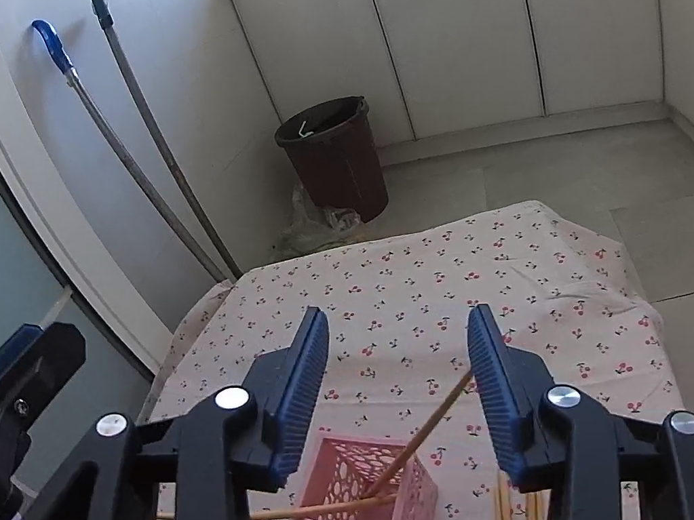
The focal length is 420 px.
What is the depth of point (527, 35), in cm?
105.1
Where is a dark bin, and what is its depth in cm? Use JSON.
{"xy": [329, 142], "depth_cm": 99.6}
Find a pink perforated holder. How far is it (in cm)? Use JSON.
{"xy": [347, 464], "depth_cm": 29.4}
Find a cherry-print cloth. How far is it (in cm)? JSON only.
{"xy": [397, 299], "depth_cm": 51.0}
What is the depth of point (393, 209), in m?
1.19
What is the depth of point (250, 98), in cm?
113.4
